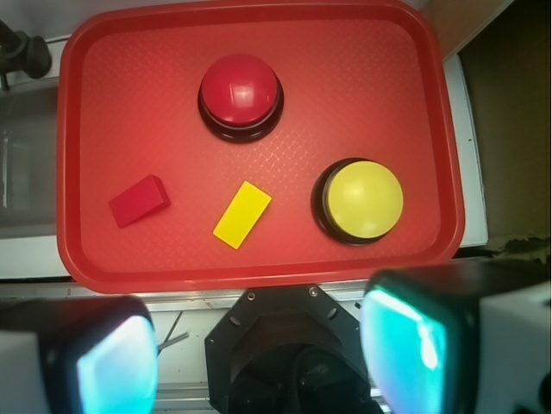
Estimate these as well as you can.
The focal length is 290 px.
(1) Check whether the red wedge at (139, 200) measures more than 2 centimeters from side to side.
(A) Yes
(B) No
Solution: (A) Yes
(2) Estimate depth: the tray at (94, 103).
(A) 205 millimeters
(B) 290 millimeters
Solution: (B) 290 millimeters
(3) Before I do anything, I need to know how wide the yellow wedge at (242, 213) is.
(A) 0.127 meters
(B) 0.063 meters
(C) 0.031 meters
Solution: (C) 0.031 meters
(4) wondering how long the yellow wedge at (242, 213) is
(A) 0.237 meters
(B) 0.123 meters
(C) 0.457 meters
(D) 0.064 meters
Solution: (D) 0.064 meters
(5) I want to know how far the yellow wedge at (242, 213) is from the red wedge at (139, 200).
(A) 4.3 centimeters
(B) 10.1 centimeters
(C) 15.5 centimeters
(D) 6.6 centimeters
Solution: (B) 10.1 centimeters
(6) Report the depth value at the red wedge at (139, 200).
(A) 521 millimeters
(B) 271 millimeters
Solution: (B) 271 millimeters
